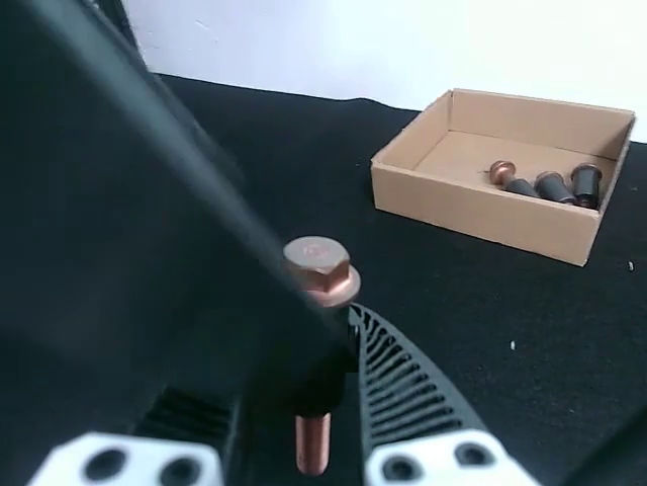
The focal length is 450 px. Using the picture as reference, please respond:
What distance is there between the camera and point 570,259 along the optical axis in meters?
0.288

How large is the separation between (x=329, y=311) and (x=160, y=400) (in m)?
0.038

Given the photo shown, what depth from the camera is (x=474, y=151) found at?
40.3 centimetres

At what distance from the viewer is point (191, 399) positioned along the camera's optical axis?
0.090 metres

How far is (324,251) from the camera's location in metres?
0.102

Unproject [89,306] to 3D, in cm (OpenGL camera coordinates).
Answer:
(-3.9, -1.0, -7.3)

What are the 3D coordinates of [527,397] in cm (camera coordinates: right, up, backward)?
(9.4, -7.5, -22.4)

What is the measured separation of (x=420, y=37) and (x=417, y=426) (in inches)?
16.89

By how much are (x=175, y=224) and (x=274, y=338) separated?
3.3 cm

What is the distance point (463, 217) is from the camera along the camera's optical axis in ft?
1.025

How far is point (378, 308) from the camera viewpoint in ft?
0.919

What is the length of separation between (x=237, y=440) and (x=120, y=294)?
3.4 cm

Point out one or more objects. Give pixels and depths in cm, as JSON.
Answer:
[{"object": "dark sleeve", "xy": [315, 389], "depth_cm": 10.6}]

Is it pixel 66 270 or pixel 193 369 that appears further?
pixel 193 369

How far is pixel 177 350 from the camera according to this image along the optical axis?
0.085m

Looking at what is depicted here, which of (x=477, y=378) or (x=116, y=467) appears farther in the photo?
(x=477, y=378)

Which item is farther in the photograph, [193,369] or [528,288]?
[528,288]

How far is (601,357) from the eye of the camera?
0.776ft
